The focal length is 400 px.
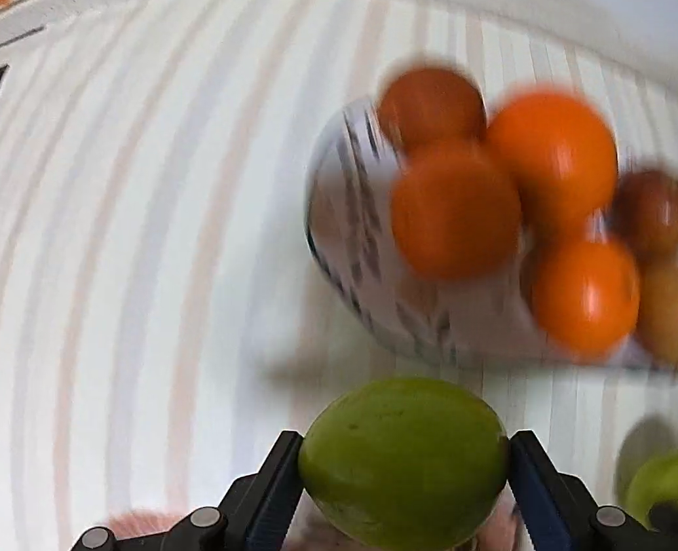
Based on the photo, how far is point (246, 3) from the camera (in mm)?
307

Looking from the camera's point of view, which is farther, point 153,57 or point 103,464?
point 153,57

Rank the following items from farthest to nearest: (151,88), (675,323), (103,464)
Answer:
(151,88) > (103,464) > (675,323)

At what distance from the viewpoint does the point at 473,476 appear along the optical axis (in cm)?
8.6

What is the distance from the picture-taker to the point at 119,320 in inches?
8.58

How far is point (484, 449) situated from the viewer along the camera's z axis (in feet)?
0.296

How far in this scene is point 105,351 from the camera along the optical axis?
212mm

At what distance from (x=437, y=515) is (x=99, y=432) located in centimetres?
20.7

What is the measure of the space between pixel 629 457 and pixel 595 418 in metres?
0.044

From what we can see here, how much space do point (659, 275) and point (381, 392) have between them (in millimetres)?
197

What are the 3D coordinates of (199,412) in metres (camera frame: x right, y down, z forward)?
(-0.079, 0.072, 0.204)

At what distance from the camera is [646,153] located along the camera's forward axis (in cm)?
28.0

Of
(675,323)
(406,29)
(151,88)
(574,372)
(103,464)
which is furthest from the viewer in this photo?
(406,29)

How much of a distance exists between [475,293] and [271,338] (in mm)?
116

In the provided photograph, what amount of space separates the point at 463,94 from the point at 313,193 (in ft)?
0.347

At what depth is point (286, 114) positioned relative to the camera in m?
0.265

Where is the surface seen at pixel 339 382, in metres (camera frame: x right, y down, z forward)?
(0.000, 0.057, 0.212)

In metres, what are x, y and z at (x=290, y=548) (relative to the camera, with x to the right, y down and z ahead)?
(-0.032, 0.145, 0.182)

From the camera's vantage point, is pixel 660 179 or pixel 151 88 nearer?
pixel 660 179

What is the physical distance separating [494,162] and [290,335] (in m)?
0.142

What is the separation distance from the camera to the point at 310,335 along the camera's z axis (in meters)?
0.219

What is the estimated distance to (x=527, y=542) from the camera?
18.1 centimetres
